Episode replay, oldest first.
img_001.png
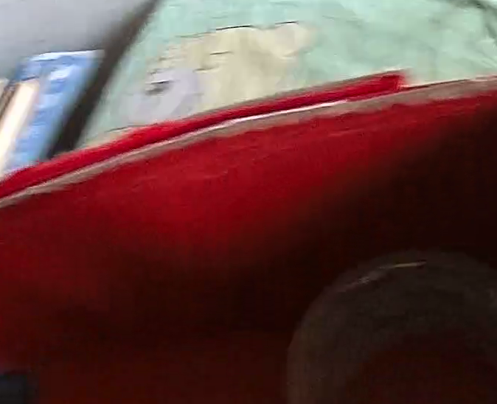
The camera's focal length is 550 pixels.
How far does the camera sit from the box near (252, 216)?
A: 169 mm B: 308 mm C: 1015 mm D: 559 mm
A: 169 mm
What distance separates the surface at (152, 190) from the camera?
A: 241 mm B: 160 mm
B: 160 mm
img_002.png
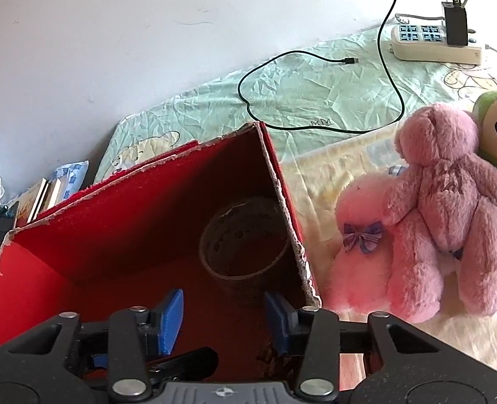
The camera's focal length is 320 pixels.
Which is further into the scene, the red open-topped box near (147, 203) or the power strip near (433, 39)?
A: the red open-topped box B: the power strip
B: the power strip
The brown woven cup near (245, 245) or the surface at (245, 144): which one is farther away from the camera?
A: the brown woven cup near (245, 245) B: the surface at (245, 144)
A: the brown woven cup near (245, 245)
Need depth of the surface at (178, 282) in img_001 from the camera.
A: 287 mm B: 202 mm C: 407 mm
B: 202 mm
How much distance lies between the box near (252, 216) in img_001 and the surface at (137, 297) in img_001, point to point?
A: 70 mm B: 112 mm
A: 70 mm
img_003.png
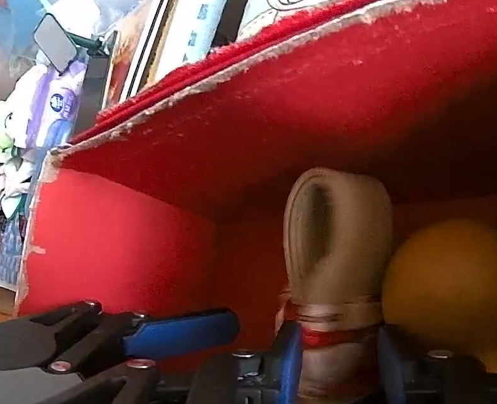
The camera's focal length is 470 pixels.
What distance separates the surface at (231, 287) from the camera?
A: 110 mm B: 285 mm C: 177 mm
B: 285 mm
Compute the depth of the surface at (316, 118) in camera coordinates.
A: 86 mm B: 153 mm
B: 153 mm
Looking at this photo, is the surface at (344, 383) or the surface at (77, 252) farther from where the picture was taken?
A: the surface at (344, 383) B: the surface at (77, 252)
B: the surface at (77, 252)
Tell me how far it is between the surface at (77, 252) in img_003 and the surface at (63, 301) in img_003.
26 mm
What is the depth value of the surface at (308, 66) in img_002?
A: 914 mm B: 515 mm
B: 515 mm
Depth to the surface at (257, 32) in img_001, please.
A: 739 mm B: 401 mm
B: 401 mm
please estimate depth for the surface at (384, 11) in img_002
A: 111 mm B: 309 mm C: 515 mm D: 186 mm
C: 515 mm
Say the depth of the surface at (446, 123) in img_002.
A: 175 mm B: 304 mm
A: 175 mm
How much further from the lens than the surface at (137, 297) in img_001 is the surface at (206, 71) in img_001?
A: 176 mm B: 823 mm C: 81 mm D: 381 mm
A: 176 mm
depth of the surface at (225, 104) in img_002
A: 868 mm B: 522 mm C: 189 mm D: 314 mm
B: 522 mm
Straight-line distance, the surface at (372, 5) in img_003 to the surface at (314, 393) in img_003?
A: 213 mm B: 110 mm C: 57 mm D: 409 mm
B: 110 mm
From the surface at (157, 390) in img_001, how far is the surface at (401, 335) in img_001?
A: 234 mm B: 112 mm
B: 112 mm
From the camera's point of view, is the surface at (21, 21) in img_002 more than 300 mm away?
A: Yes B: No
A: Yes
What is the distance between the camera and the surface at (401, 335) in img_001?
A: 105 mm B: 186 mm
B: 186 mm
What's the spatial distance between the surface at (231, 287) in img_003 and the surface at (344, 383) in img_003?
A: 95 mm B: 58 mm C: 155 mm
C: 155 mm
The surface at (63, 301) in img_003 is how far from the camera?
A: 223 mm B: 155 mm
A: 223 mm
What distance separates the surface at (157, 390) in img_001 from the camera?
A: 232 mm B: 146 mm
A: 232 mm
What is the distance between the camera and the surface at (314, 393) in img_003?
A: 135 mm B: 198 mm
A: 135 mm
